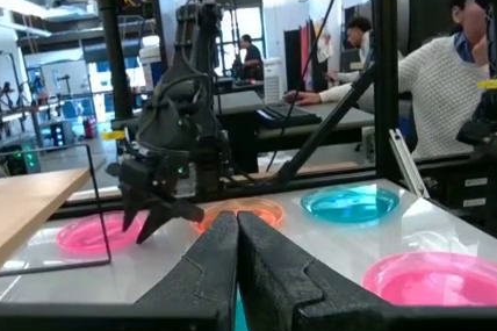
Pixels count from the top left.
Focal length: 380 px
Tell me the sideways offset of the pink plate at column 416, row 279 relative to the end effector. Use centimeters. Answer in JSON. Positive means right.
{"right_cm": 22.0}
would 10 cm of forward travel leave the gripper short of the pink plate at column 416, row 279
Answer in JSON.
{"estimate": true}
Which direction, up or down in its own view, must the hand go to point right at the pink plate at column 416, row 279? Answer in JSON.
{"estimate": "down"}
